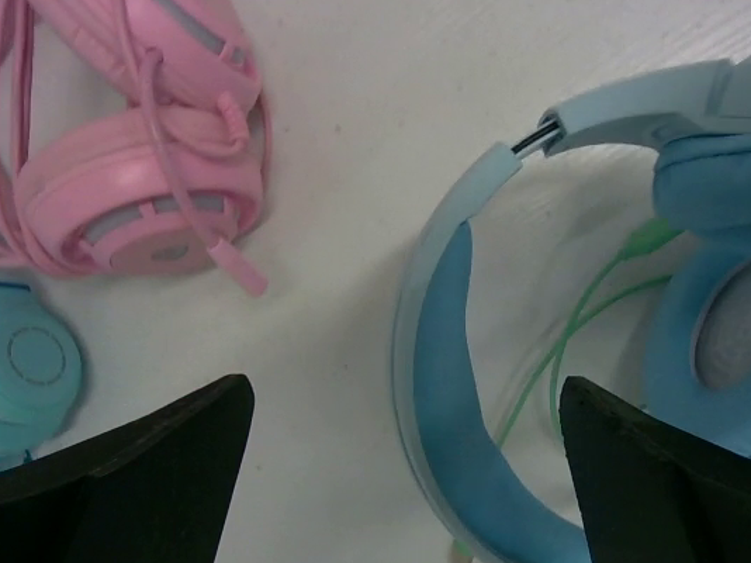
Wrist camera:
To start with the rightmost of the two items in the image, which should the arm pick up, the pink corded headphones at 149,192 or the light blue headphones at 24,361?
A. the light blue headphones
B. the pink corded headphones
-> B
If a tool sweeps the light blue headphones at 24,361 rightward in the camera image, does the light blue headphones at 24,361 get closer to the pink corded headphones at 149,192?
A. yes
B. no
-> A
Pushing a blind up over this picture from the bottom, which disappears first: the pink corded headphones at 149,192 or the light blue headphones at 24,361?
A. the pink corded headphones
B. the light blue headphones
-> B
